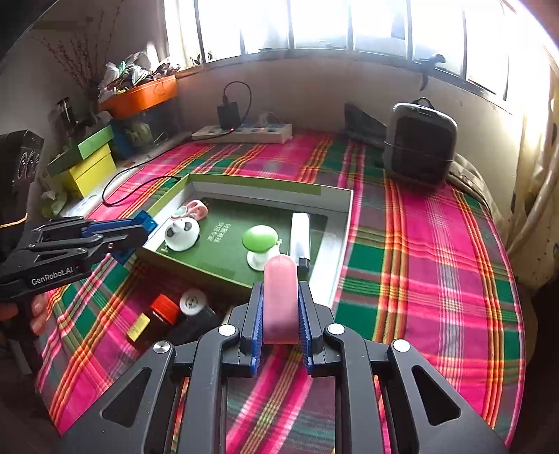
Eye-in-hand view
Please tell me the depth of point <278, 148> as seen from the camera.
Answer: 42.5 cm
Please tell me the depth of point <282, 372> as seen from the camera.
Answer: 14.3 cm
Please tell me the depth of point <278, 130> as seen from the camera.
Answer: 44.1 cm
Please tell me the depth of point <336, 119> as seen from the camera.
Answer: 45.9 cm
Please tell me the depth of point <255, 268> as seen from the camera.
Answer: 21.2 cm
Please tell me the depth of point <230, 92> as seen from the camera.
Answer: 49.6 cm
